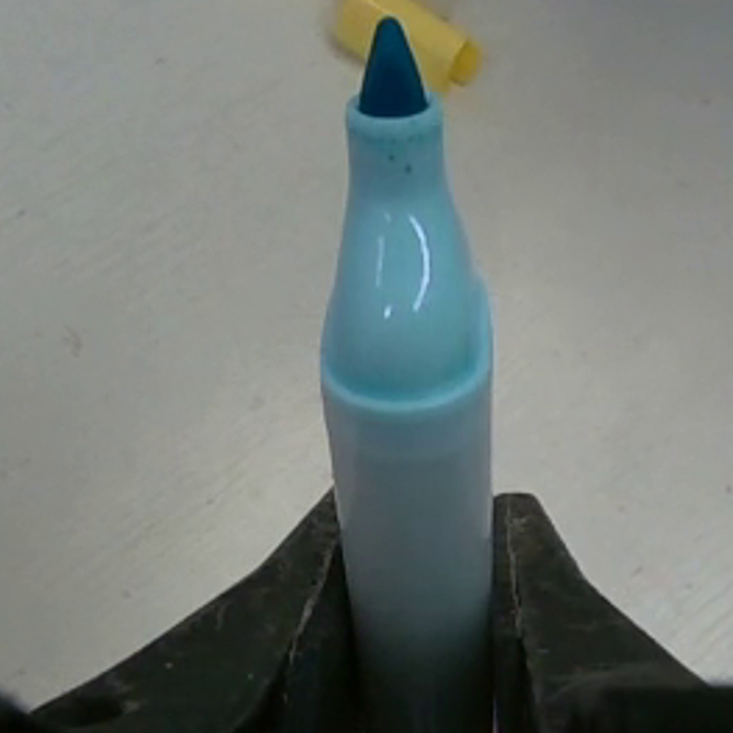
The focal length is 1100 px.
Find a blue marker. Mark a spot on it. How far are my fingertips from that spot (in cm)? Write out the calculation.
Where the fingertips would meet: pixel (438, 515), depth ≈ 14.9 cm
Blue marker: pixel (408, 327), depth ≈ 8.5 cm
Forward = object depth - fingertip depth = 8.5 - 14.9 = -6.4 cm
Right of the fingertips ≈ 0.0 cm
Down from the fingertips ≈ -2.2 cm
Straight-line distance = √(forward² + right² + down²) = √((-6.4)² + 0.0² + (-2.2)²) = 6.8 cm
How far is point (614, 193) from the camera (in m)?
0.354
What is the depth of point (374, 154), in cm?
8.4
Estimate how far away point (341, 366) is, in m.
0.088
